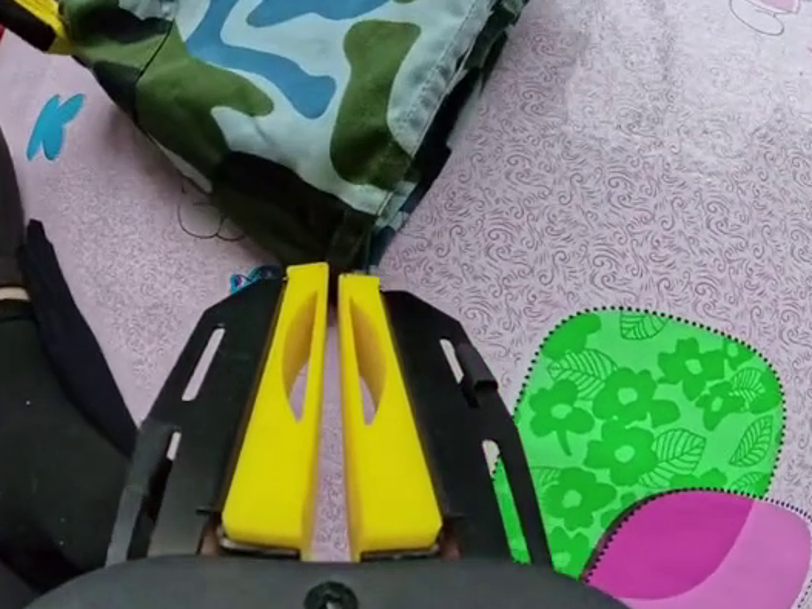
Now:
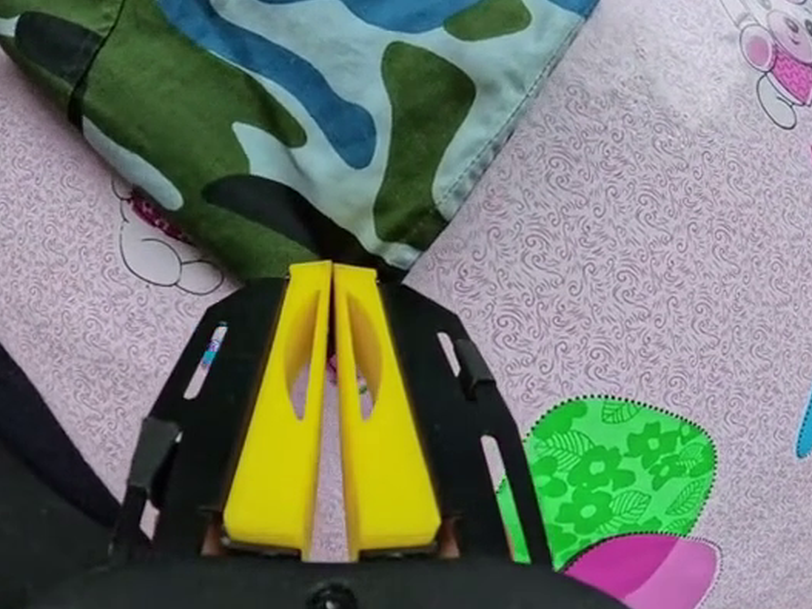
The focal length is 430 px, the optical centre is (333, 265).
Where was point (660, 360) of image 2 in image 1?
[677, 264]
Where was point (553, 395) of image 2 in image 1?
[559, 308]
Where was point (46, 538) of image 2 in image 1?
[69, 454]
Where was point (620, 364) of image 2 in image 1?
[630, 271]
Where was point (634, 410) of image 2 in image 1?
[659, 324]
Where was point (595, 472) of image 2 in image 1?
[626, 402]
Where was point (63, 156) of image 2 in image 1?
[143, 158]
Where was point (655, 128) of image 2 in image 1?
[624, 53]
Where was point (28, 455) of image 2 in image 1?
[76, 390]
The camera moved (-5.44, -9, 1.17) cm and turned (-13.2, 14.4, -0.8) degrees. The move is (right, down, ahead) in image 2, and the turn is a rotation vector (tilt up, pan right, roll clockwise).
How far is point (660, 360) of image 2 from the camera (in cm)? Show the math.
Match in image 1: (677, 264)
Lens distortion: too large to triangulate
Depth by eye ≈ 18.5 cm
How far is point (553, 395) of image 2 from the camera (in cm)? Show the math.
Match in image 1: (559, 308)
Lens distortion: too large to triangulate
Depth by eye ≈ 19.6 cm
